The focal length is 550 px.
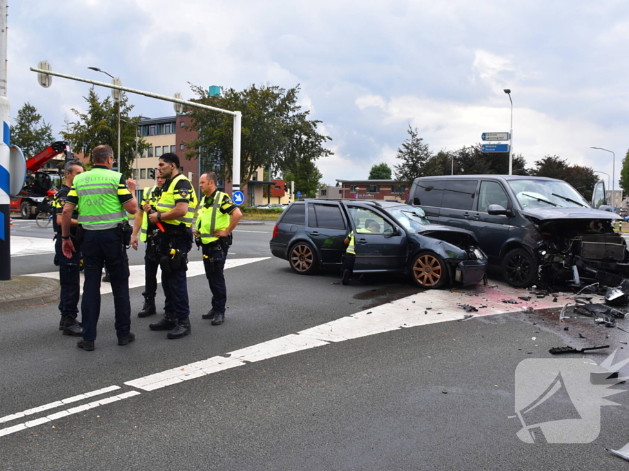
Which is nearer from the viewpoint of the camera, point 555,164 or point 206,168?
point 555,164

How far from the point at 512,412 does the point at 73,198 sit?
170 inches

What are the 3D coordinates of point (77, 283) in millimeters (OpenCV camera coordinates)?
(-2604, 531, 6041)

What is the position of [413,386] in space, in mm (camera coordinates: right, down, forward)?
(790, 1202, 4340)

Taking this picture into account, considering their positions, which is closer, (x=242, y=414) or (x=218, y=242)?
(x=242, y=414)

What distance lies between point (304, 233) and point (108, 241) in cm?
537

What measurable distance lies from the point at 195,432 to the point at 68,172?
4.09 metres

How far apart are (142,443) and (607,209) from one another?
842 cm

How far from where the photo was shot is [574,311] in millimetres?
7222

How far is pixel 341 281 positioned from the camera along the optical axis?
375 inches

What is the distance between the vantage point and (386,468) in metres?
3.04

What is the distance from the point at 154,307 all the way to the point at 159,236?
4.57ft

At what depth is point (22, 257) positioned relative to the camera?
1288cm

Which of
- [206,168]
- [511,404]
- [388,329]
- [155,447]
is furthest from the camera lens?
[206,168]

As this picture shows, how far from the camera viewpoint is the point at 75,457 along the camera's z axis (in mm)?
3148

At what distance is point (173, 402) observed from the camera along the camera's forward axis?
157 inches

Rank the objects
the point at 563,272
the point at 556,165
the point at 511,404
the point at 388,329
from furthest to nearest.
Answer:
the point at 556,165 → the point at 563,272 → the point at 388,329 → the point at 511,404

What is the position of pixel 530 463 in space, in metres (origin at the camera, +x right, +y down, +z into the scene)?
(1.24, 1.31, 3.12)

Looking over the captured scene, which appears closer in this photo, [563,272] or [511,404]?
[511,404]

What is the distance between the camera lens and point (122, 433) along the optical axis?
3.47m

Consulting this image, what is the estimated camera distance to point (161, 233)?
5797 millimetres

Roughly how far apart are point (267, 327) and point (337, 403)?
94.1 inches

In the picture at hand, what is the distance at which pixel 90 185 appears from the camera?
519cm
